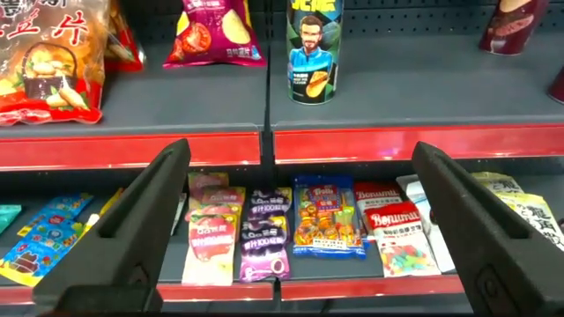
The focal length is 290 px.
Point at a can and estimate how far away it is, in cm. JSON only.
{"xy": [314, 27], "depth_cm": 32.0}
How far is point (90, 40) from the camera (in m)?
0.39
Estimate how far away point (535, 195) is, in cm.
78.0
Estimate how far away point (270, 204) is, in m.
0.75
